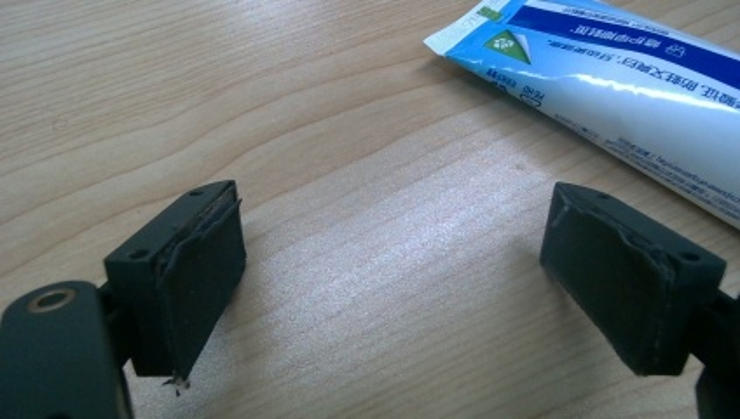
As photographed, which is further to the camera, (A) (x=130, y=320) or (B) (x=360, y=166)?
(B) (x=360, y=166)

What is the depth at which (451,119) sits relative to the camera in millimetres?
123

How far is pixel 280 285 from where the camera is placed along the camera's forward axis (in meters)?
0.099

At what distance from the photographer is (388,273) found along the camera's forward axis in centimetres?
10.1

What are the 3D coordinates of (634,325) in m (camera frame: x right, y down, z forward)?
(0.046, 0.020, 0.065)

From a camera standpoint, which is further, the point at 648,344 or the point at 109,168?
the point at 109,168

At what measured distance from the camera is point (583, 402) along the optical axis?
8.9 cm

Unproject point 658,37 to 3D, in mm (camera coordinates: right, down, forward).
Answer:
(81, -48, 104)

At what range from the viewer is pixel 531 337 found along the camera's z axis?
0.095 meters

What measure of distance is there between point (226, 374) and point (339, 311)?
0.031 meters

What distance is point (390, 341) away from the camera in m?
0.094

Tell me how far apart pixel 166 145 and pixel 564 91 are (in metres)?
0.119

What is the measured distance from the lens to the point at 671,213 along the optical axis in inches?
4.34

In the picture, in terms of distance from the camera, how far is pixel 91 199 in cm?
10.8

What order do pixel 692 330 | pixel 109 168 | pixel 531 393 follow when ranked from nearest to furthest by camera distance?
1. pixel 692 330
2. pixel 531 393
3. pixel 109 168

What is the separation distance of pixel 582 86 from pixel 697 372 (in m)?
0.076

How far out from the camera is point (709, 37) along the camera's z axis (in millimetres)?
140

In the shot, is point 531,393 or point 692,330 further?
point 531,393

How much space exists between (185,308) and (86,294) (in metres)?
0.015

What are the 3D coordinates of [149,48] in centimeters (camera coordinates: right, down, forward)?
(-7.8, -5.7, 13.3)

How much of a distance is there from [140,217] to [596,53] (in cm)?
13.8

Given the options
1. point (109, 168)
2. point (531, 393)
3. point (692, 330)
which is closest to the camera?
point (692, 330)
